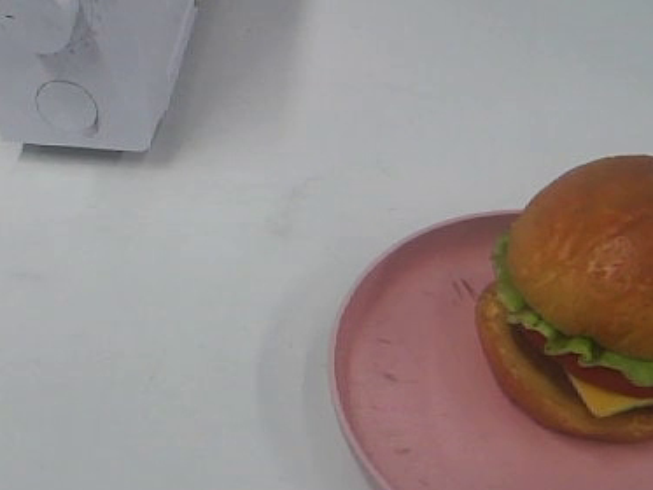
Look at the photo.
Query: I need to know which is nearer the camera, the round button at column 65, row 104 or the burger at column 625, row 310.
Result: The burger.
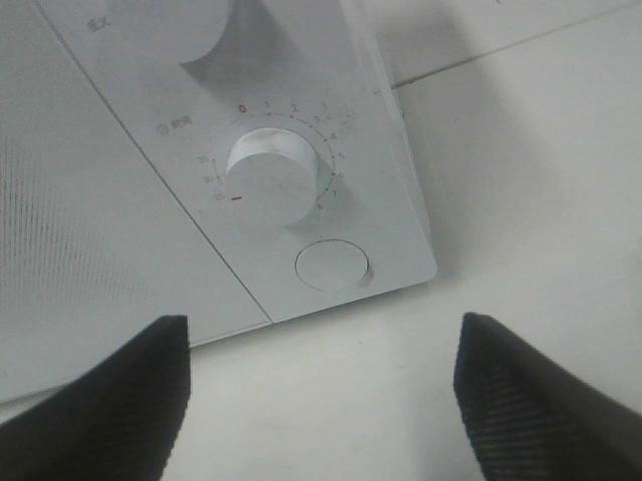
Query: I need to know which is nearer the camera, the round button at column 333, row 265 or the white round dial at column 271, row 177.
Result: The white round dial.
